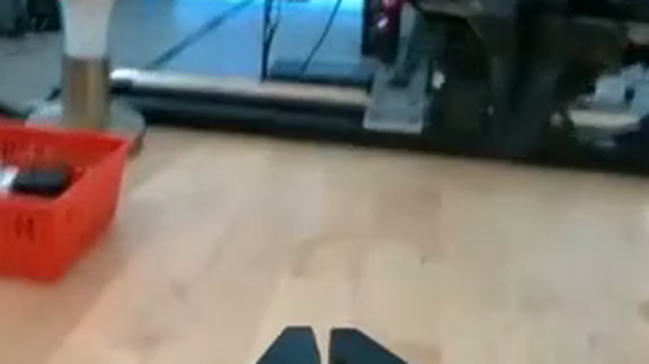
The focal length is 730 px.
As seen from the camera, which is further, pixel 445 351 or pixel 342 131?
pixel 342 131

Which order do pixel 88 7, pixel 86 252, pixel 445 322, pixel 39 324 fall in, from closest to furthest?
pixel 39 324, pixel 445 322, pixel 86 252, pixel 88 7

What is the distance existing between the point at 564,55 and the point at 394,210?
0.175m

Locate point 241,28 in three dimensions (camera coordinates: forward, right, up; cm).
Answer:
(415.4, -48.1, 86.6)

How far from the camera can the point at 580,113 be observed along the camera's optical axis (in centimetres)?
70.0

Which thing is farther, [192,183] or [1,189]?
[192,183]

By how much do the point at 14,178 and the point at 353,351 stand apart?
1.301 ft

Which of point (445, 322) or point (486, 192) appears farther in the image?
point (486, 192)

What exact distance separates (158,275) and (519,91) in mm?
230

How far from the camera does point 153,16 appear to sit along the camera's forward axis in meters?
4.417

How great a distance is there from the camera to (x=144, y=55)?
11.875ft

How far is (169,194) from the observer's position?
52.9 cm

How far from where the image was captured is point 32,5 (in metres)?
4.103

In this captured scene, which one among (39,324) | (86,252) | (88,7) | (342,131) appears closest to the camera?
(39,324)

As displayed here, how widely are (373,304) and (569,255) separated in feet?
0.494

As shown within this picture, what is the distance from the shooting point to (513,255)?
1.569 feet

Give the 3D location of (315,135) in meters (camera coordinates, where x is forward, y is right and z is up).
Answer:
(0.649, -0.010, 0.040)

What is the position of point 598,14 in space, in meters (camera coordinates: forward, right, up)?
(0.394, 0.139, 0.085)

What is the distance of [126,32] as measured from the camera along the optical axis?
402.7 centimetres

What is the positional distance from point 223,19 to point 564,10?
13.513 feet

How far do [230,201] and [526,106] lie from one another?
215 millimetres

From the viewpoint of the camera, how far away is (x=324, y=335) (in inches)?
14.86

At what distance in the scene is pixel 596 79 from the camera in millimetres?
407
